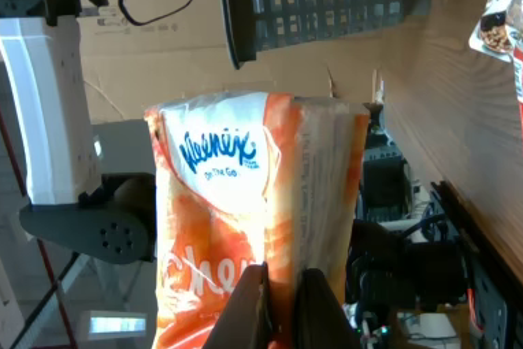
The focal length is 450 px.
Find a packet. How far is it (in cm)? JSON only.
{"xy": [259, 151], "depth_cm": 9.4}
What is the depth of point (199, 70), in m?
0.984
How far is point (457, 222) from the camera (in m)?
0.531
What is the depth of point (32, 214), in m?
0.437
